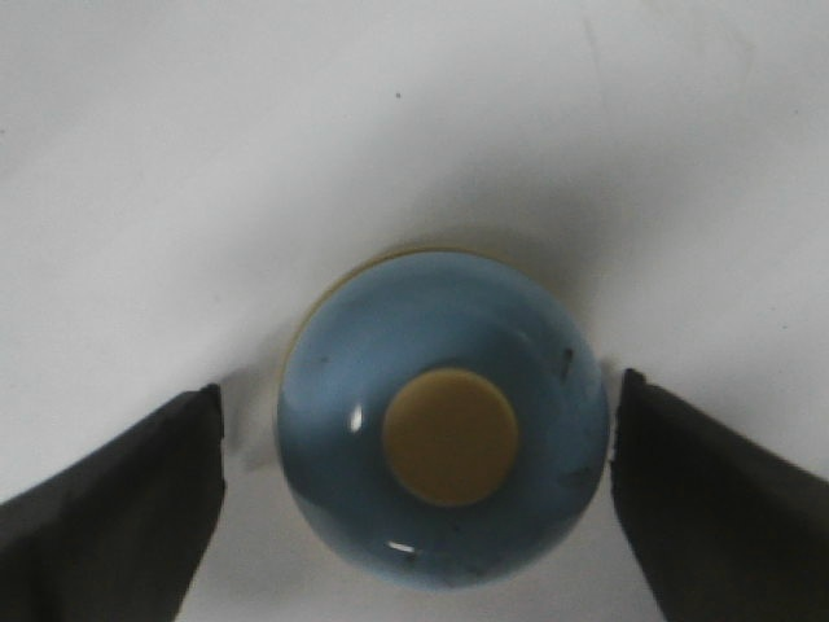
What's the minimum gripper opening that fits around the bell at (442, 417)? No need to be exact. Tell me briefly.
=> Around 55 mm, I'd say.
